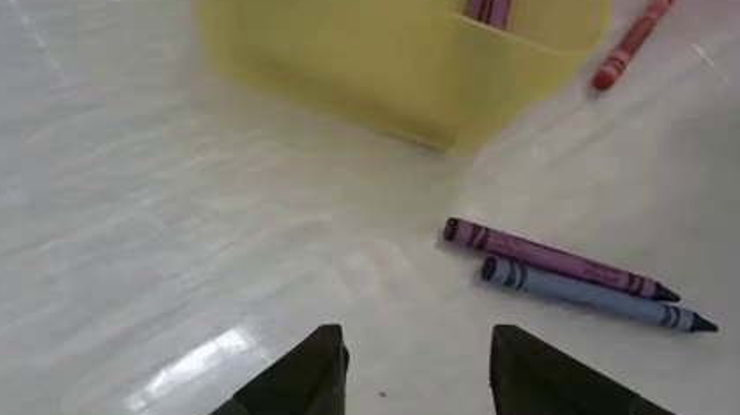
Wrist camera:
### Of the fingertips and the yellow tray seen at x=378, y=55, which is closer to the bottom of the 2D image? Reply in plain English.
The fingertips are closer to the bottom edge than the yellow tray seen at x=378, y=55.

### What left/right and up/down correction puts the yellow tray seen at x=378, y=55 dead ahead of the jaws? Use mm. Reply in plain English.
6 mm left and 53 mm up in the tool frame.

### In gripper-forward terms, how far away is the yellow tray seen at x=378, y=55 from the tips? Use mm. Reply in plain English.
Roughly 94 mm ahead of the tips.

